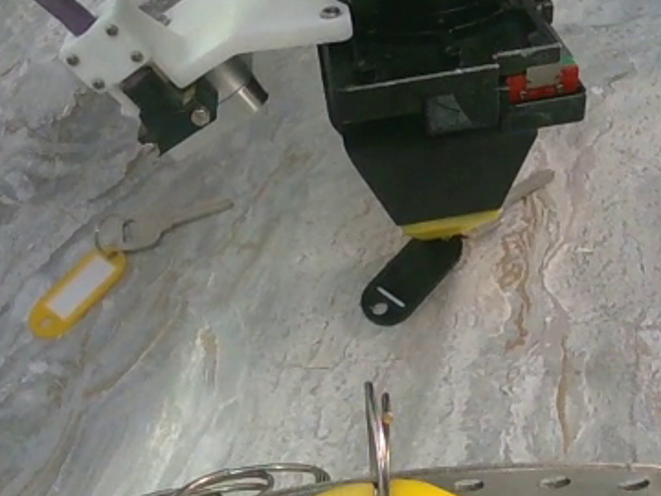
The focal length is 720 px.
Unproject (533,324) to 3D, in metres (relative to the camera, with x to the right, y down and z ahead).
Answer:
(0.073, 0.028, 0.257)

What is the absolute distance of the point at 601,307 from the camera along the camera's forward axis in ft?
0.84

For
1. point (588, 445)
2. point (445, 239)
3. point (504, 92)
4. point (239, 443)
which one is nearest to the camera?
point (504, 92)

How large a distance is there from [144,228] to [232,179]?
4.5cm

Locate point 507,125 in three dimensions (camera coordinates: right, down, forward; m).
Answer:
(0.048, -0.033, 0.192)

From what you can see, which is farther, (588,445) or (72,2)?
(588,445)

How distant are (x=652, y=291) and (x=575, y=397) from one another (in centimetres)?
5.2

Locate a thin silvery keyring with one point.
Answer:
(377, 436)

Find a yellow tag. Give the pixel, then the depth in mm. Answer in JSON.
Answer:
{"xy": [74, 296], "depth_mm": 309}

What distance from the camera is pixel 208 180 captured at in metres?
0.34

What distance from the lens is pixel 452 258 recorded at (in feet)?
0.91

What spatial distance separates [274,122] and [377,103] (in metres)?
0.18

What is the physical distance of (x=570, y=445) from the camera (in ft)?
0.75

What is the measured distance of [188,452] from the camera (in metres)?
0.25

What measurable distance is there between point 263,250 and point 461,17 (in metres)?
0.14

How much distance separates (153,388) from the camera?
0.898 feet

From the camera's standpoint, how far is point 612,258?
0.27 metres

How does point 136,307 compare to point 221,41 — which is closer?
point 221,41

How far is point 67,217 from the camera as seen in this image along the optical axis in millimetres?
342
